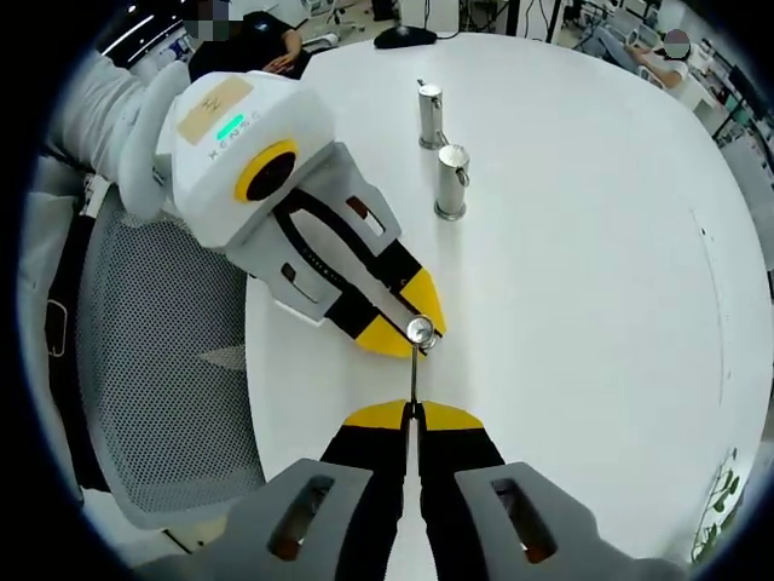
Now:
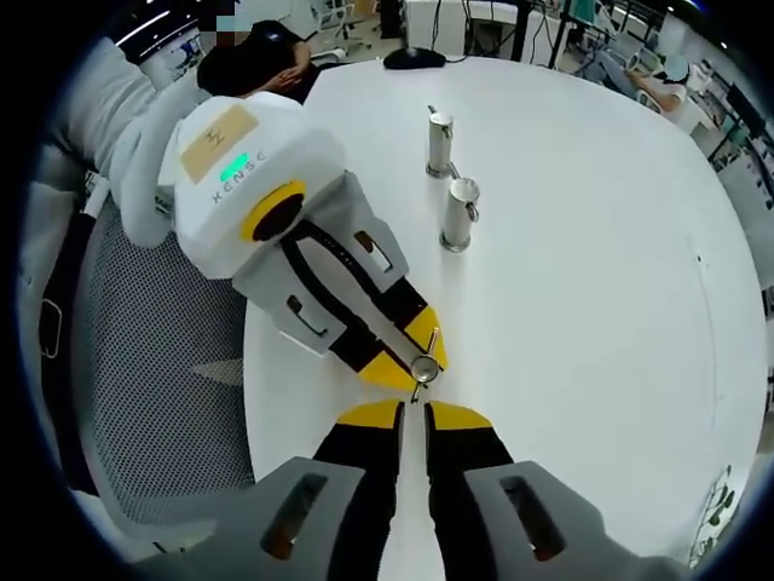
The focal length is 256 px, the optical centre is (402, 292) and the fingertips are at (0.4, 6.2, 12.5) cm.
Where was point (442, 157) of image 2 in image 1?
[433, 129]
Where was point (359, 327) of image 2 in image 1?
[354, 293]
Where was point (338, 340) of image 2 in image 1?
[333, 306]
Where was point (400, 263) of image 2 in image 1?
[392, 225]
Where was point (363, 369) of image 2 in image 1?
[359, 336]
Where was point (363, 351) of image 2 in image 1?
[359, 317]
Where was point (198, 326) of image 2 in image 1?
[202, 314]
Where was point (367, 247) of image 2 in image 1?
[360, 213]
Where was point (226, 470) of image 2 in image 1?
[232, 454]
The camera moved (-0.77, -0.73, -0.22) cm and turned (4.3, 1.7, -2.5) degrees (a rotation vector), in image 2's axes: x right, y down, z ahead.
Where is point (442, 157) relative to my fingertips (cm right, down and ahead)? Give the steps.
Match in image 1: (433, 129)
Lens distortion: too large to triangulate
Depth by eye ≈ 20.6 cm
Right of the camera ≈ 3.5 cm
Down from the camera ≈ -12.1 cm
From the fingertips = (right, down, depth) - fingertips = (3.5, -12.1, 20.6) - (0.4, 6.2, 12.5) = (3.1, -18.3, 8.1) cm
Between the fingers? no
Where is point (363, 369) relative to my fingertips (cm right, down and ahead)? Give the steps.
Match in image 1: (359, 336)
Lens distortion: small
With the camera's turn undone = (359, 336) rotated by (-4.3, -1.7, 2.5) degrees = (348, 354)
Shift in x = 348 - 363 = -15 px
Pixels from centre = 348 - 402 = -54 px
Depth = (focal length * move right - pixels from centre * move ahead) / shift = (256 * (-0.77) - (-54) * (-0.22)) / (-15) = (-197.12 - 11.88) / (-15) = -209 / (-15) = 13.9 cm
Right of the camera ≈ -2.2 cm
Down from the camera ≈ 4.4 cm
From the fingertips = (right, down, depth) - fingertips = (-2.2, 4.4, 13.9) - (0.4, 6.2, 12.5) = (-2.6, -1.8, 1.4) cm
Between the fingers? no
